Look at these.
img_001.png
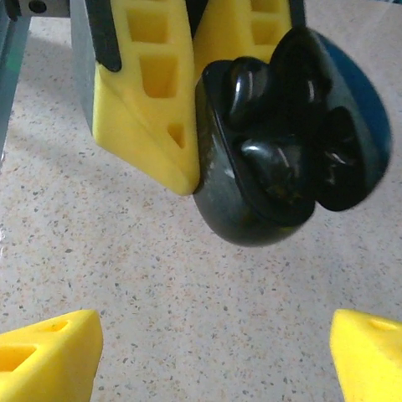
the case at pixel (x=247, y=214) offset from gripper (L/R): 0.7 cm to the right
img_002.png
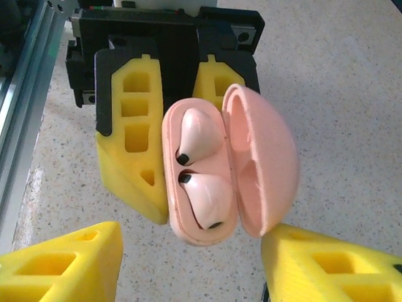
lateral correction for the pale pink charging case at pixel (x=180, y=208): 0.3 cm to the left
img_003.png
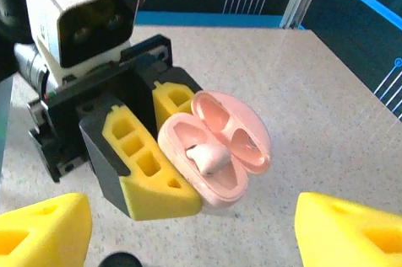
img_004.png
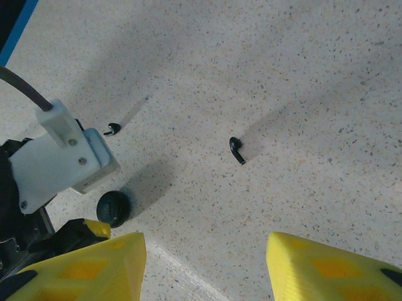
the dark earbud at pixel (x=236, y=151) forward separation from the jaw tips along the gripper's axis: 18.3 cm
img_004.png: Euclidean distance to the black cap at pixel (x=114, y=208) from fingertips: 25.3 cm
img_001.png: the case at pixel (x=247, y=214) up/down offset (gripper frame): 3.8 cm up
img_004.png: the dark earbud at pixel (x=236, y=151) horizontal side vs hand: right
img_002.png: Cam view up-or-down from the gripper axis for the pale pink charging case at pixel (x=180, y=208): up
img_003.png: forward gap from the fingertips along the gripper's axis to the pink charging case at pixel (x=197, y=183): 4.5 cm
